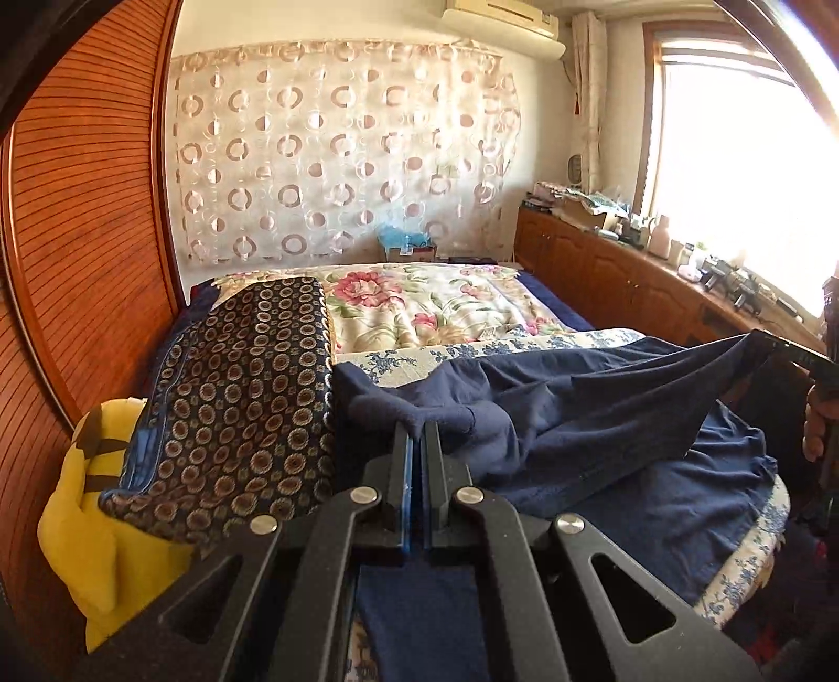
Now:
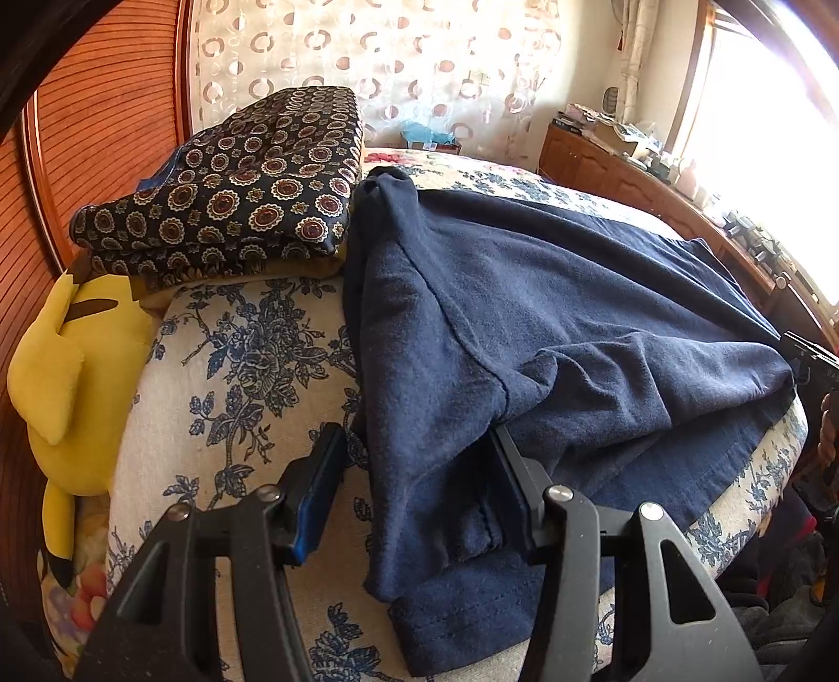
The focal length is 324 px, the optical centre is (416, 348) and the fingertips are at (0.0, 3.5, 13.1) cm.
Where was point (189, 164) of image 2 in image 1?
[178, 414]
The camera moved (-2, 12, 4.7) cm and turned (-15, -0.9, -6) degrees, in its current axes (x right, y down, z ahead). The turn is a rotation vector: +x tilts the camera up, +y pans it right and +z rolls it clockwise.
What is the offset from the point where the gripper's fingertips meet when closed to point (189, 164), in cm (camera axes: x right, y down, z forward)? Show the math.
In image 1: (178, 414)
Lens distortion: too large to triangulate
Depth by eye ≈ 17.2 cm
Right of the camera ≈ -17.6 cm
Down from the camera ≈ -14.2 cm
Offset = (right, down, depth) - fingertips = (-17.6, -14.2, 17.2) - (0.0, 3.5, 13.1) = (-17.6, -17.7, 4.1) cm
Would closing now pinch that exact spot? no
